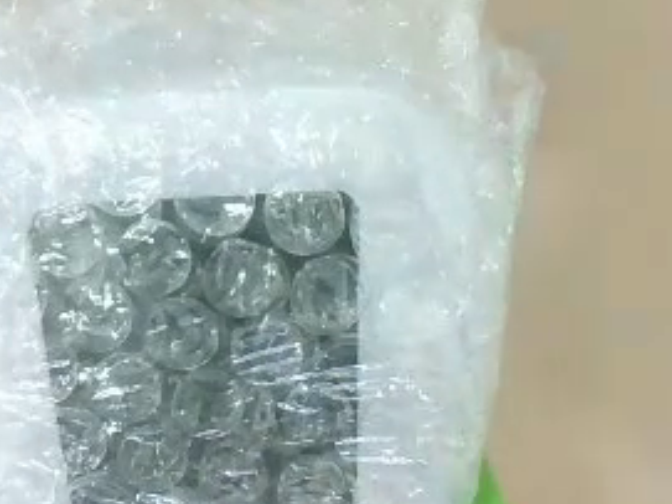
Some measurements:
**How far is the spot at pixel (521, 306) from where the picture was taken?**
0.500 metres.

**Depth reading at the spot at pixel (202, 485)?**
0.111 metres.

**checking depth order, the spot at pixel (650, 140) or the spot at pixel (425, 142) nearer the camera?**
The spot at pixel (425, 142).

